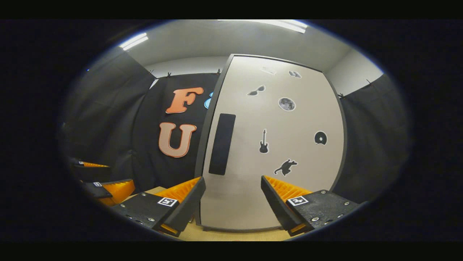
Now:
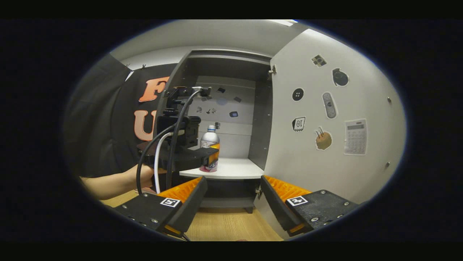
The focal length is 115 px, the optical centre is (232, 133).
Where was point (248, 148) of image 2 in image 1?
hidden
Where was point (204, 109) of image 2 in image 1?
hidden
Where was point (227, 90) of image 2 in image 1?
hidden
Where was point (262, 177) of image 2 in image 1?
on the gripper
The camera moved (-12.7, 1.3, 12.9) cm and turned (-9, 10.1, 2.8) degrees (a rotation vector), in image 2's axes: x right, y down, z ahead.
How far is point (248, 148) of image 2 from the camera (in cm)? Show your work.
In image 1: hidden, so can't triangulate
Depth ≈ 66.1 cm
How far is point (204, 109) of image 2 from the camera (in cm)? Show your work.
In image 1: hidden, so can't triangulate
Depth ≈ 63.8 cm
